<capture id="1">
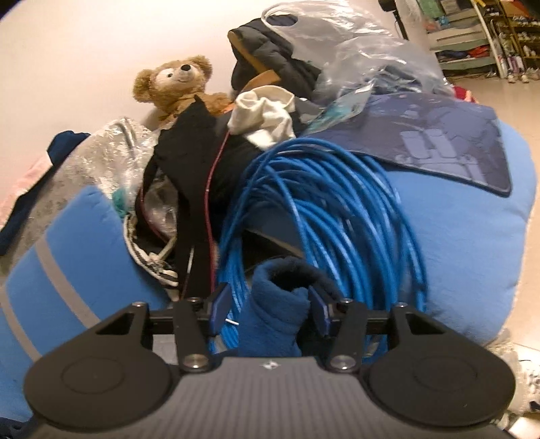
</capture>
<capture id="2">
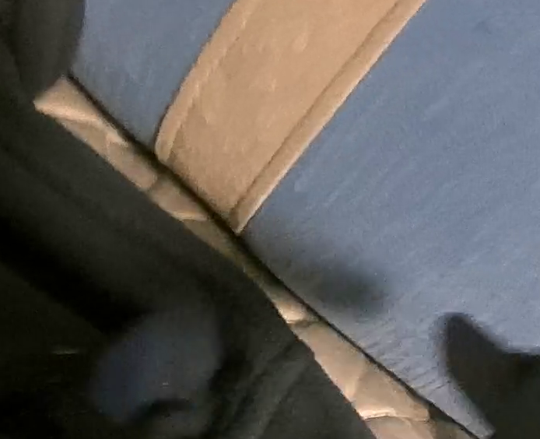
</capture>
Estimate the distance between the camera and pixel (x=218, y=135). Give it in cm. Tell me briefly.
Looks like 22.0 cm.

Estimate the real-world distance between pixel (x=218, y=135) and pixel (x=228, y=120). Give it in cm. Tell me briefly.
approx 0.8 cm

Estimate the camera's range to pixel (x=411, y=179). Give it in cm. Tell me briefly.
Looks like 19.6 cm.

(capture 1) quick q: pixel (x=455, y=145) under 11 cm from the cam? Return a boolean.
False

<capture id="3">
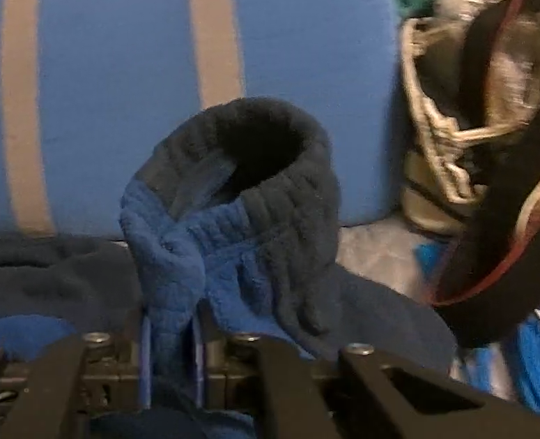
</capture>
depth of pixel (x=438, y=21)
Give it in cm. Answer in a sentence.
I'd estimate 50.4 cm.

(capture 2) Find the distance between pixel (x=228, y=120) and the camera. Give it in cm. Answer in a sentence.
The depth is 21.5 cm.

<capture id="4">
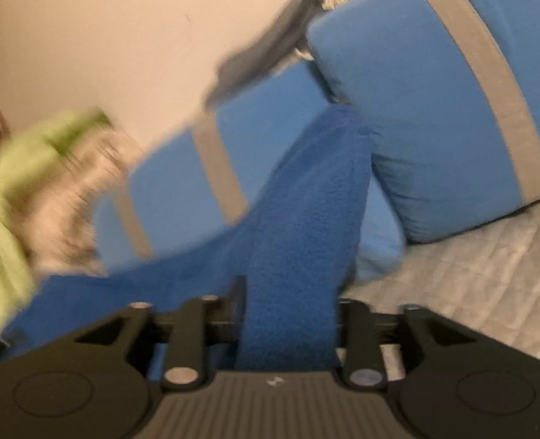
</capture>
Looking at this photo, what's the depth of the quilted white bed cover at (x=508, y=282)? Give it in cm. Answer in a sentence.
I'd estimate 26.7 cm.

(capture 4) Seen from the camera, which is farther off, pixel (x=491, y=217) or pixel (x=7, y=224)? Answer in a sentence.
I'd go with pixel (x=7, y=224).

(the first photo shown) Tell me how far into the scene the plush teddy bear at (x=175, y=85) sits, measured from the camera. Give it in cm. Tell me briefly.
About 61.4 cm from the camera.

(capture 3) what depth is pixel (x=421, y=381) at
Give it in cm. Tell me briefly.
Approximately 8.2 cm.

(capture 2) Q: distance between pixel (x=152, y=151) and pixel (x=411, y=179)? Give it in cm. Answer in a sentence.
They're about 10.8 cm apart.

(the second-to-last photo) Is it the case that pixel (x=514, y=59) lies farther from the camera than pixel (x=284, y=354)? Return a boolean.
True

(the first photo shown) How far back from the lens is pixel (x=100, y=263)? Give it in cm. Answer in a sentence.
The depth is 43.7 cm.

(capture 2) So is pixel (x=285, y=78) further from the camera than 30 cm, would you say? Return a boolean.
False

